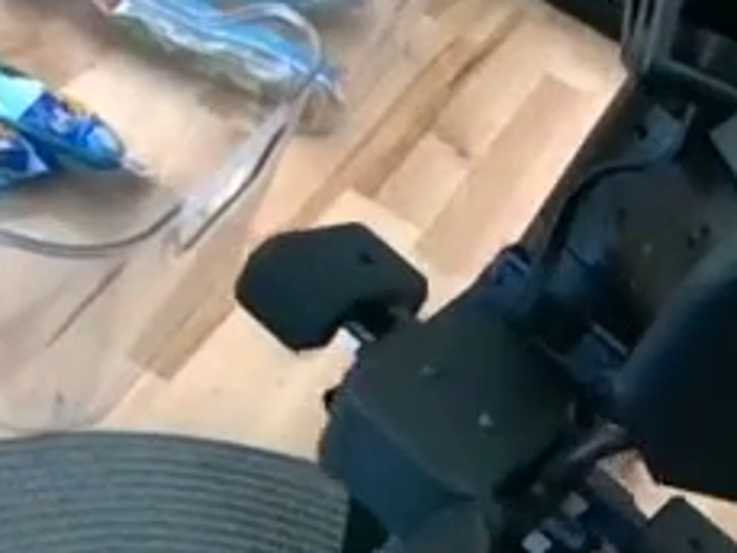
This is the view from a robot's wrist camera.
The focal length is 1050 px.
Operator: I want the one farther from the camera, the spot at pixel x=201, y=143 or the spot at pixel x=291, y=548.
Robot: the spot at pixel x=201, y=143
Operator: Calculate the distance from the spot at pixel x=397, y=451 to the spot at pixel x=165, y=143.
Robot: 305mm
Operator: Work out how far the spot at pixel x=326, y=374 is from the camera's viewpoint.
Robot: 445mm
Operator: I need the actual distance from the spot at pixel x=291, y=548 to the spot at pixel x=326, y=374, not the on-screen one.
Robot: 87mm
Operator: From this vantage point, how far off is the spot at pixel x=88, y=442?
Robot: 391mm
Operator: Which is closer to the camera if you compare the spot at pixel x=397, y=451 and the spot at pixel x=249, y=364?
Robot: the spot at pixel x=397, y=451
